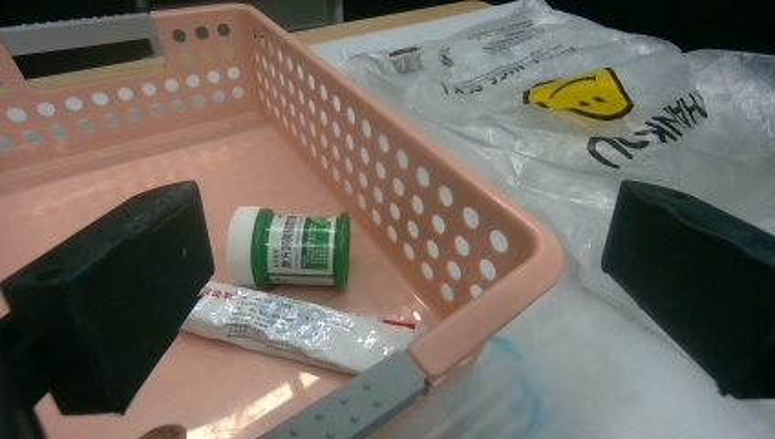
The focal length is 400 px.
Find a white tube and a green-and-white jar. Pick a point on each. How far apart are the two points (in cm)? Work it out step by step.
White tube: at (293, 326), depth ~ 17.7 cm
Green-and-white jar: at (291, 247), depth ~ 18.2 cm
Difference in the image plane ~ 3.5 cm
Depth difference = 18.2 - 17.7 = 0.5 cm
Distance = sqrt(difference in the image plane**2 + depth difference**2) = sqrt(3.5**2 + 0.5**2) = 3.5 cm
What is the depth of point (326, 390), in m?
0.17
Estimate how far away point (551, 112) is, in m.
0.34
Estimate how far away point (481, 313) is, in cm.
10.7
